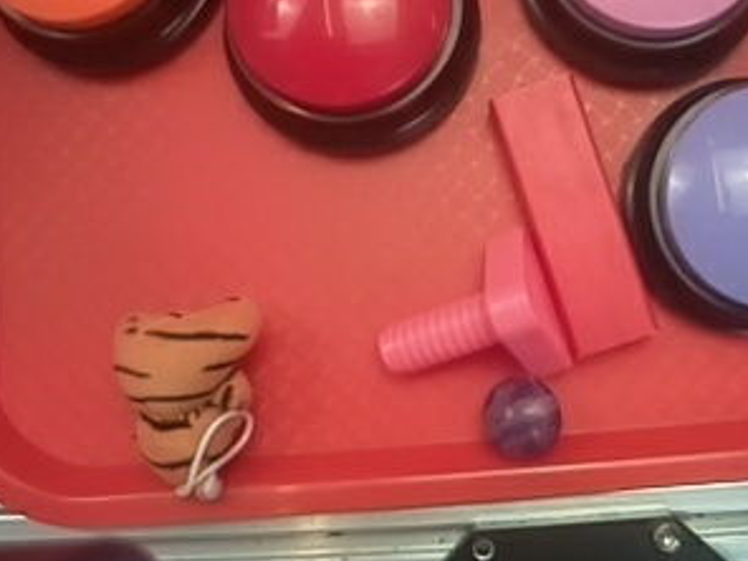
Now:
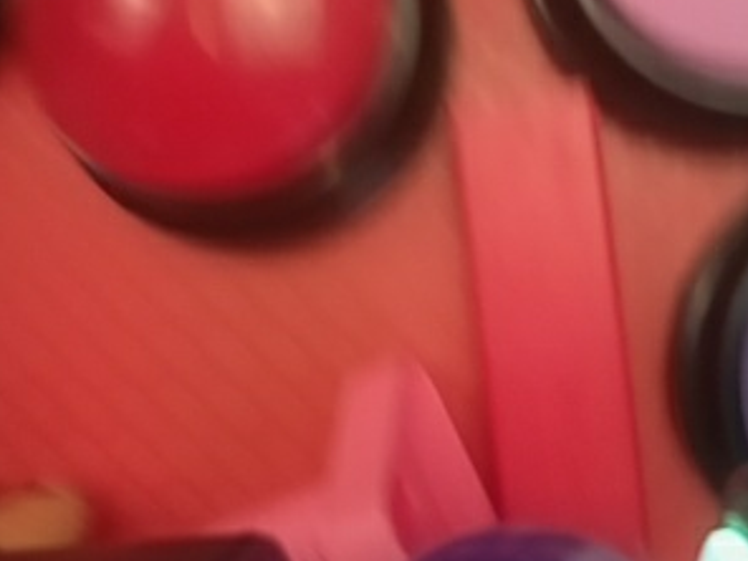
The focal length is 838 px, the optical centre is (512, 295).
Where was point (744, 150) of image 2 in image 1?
[661, 94]
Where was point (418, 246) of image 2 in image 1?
[466, 158]
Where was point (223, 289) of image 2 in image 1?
[344, 190]
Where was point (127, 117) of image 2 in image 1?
[306, 71]
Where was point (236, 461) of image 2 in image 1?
[353, 298]
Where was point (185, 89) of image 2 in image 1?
[341, 54]
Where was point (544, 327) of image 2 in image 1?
[548, 193]
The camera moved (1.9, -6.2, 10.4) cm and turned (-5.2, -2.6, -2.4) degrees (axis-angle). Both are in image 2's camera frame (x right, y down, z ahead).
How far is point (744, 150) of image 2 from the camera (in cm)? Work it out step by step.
Match in image 1: (661, 94)
Lens distortion: small
Without the rotation = (661, 94) rotated by (5.2, 2.6, 2.4) degrees = (715, 17)
Parallax in y = 17 - 150 = -133 px
Pixels from centre = 17 - 295 = -278 px
Depth = (focal length * move down - pixels from centre * move ahead) / parallax = (838 * (-6.2) - (-278) * 10.4) / (-133) = (-5195.6 - (-2891.2)) / (-133) = -2304.4 / (-133) = 17.3 cm
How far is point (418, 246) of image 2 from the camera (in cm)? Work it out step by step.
Match in image 1: (466, 158)
Lens distortion: small
Without the rotation = (466, 158) rotated by (5.2, 2.6, 2.4) degrees = (511, 78)
Parallax in y = 78 - 246 = -168 px
Pixels from centre = 78 - 295 = -217 px
Depth = (focal length * move down - pixels from centre * move ahead) / parallax = (838 * (-6.2) - (-217) * 10.4) / (-168) = (-5195.6 - (-2256.8)) / (-168) = -2938.8 / (-168) = 17.5 cm
